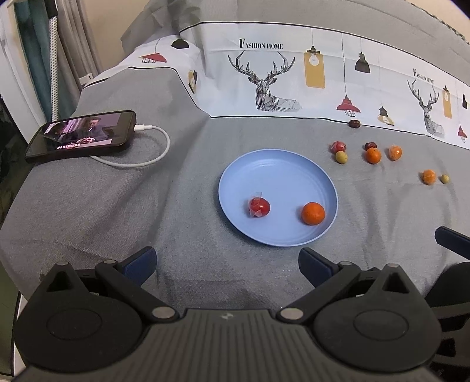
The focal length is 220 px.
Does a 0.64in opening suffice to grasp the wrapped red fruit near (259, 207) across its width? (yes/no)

no

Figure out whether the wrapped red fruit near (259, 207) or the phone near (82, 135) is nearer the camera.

phone

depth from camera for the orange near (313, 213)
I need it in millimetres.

314

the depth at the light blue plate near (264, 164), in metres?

0.401

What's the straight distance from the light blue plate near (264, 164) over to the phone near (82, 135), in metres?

0.307

